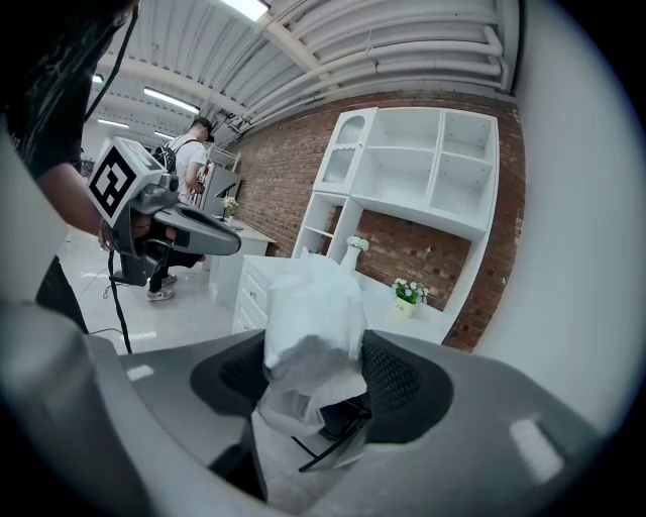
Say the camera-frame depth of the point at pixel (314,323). 0.072 m
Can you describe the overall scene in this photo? The wide-angle view shows an indoor space with a brick wall, a white hutch with mostly empty shelves, and flowers on its counter. A white, crumpled item is held in the gripper in the foreground. On the left, someone holds a device with a black-and-white marker, and another person stands farther back under ceiling lights.
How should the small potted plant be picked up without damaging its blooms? Gently grip the pot, not the flowers.
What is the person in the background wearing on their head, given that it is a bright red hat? The hat is dark, not bright red.
